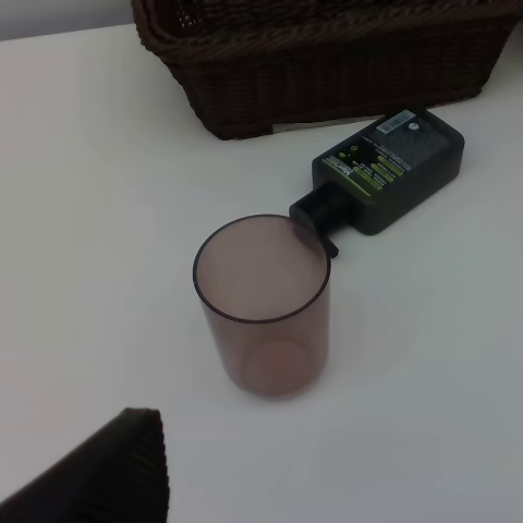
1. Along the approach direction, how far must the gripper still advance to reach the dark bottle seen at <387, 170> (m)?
0.344
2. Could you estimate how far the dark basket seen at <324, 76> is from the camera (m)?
0.496
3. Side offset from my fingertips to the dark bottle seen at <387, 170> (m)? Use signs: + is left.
-0.024
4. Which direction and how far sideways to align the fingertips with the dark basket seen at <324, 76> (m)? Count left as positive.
0.021
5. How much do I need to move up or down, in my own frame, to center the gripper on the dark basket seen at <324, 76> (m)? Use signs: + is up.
0.012
